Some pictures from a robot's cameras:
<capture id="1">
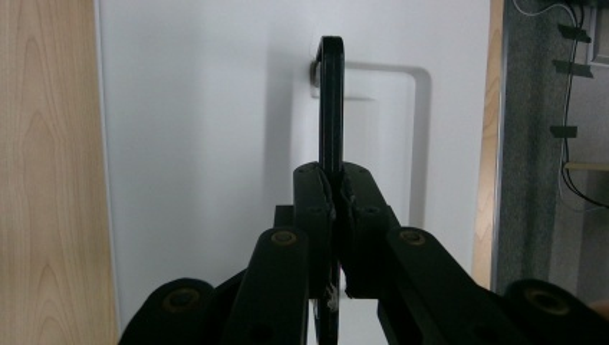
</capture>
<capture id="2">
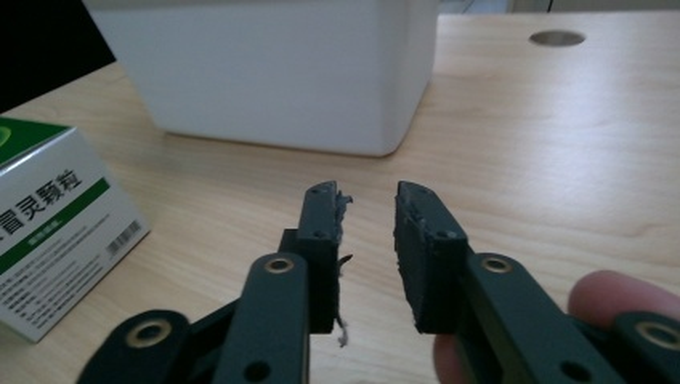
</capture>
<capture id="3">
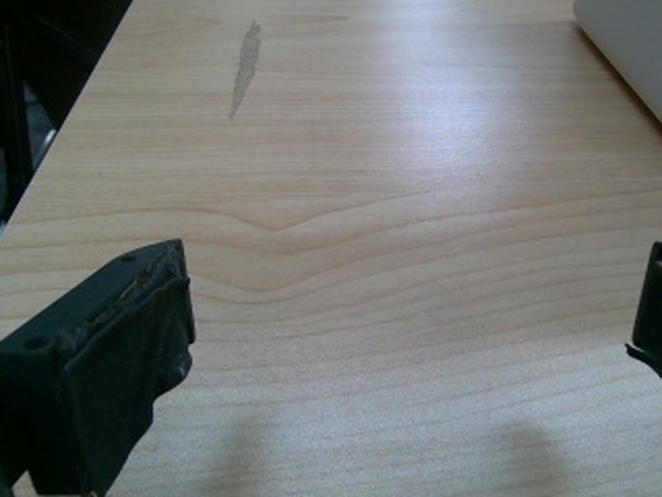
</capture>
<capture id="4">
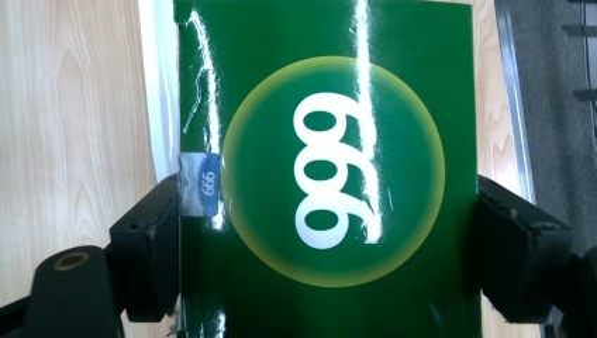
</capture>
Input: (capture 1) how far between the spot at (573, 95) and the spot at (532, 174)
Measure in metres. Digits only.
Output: 0.37
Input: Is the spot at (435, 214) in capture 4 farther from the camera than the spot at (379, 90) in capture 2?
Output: No.
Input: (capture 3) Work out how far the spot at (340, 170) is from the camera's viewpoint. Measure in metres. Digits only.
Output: 0.17
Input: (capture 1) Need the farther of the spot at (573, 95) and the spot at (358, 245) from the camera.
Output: spot at (573, 95)
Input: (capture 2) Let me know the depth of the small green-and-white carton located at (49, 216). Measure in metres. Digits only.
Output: 0.16
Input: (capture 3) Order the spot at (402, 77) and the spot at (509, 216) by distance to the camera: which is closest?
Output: spot at (509, 216)
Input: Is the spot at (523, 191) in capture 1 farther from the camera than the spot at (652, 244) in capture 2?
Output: Yes.
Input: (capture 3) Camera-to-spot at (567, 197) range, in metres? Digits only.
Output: 0.16
